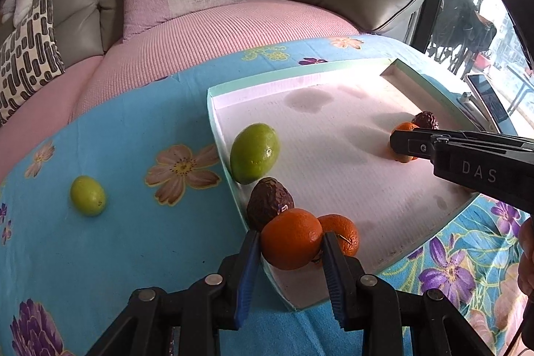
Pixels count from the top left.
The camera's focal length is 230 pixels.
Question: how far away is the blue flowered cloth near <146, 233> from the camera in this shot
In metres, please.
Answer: 0.162 m.

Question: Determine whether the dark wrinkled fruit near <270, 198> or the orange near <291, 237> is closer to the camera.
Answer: The orange.

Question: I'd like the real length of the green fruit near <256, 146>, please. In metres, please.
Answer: 0.053 m.

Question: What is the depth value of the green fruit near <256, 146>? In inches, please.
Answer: 6.8 in.

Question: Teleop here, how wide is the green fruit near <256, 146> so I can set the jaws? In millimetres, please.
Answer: 36 mm.

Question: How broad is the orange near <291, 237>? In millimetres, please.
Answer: 34 mm.

